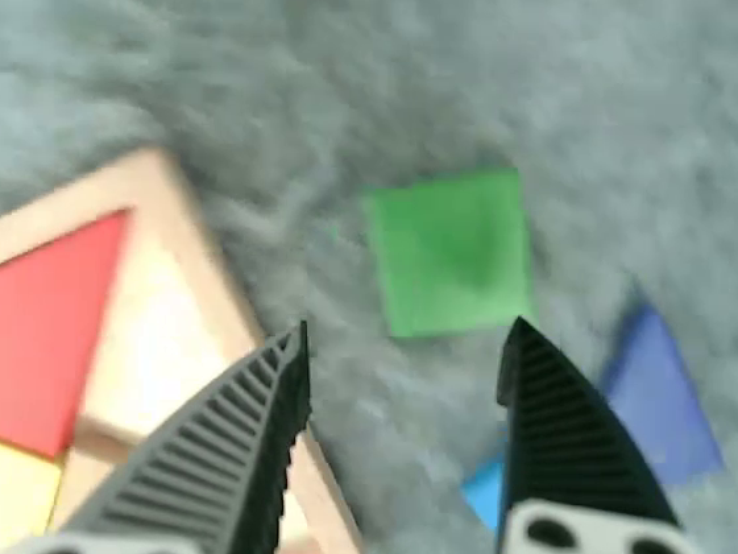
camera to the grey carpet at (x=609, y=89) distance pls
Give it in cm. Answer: roughly 14cm
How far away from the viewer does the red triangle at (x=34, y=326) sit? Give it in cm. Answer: roughly 15cm
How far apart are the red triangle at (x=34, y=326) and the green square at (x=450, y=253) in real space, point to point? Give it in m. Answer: roughly 0.10m
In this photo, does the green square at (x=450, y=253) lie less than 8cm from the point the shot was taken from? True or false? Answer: false
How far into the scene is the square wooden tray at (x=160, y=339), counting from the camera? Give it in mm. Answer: roughly 152mm
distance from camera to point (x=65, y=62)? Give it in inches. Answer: roughly 5in
